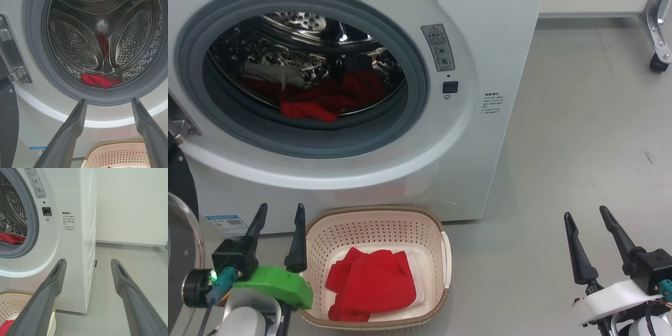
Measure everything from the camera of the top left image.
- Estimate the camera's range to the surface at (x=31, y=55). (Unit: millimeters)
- 256 millimeters.
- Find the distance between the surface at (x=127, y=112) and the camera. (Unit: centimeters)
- 32.5 centimeters.
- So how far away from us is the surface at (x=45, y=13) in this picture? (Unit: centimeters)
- 23.0 centimeters.
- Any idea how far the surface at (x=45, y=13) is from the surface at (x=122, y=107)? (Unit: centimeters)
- 28.5 centimeters.
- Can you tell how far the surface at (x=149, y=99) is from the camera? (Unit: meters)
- 0.294 meters.
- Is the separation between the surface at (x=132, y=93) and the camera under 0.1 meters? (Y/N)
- N.
